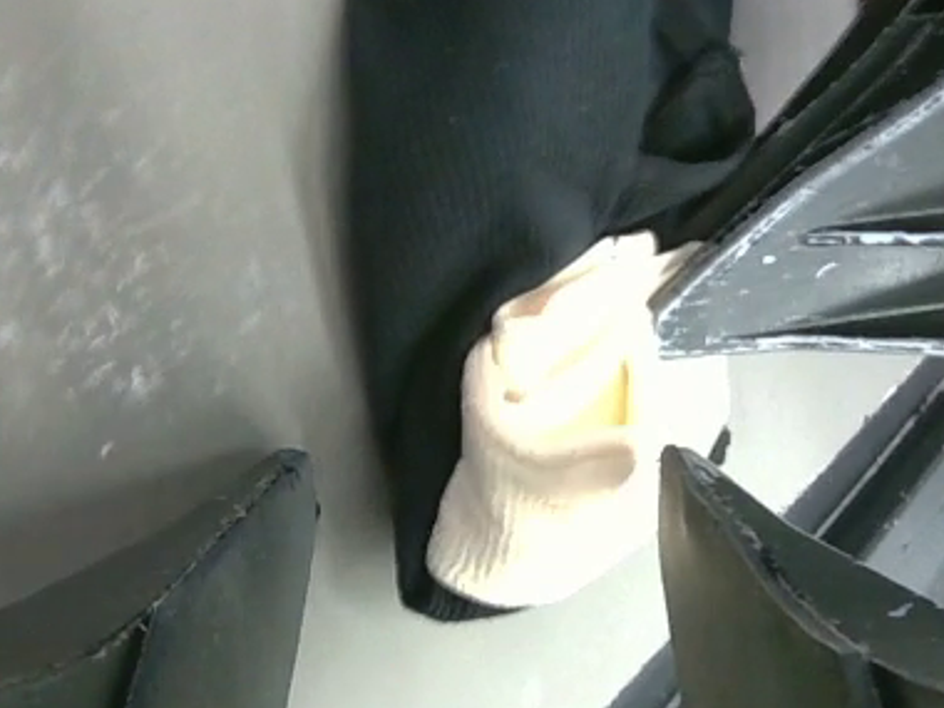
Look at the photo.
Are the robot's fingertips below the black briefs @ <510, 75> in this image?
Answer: Yes.
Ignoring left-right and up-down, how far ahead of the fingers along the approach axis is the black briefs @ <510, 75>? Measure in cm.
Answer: 4.6 cm.
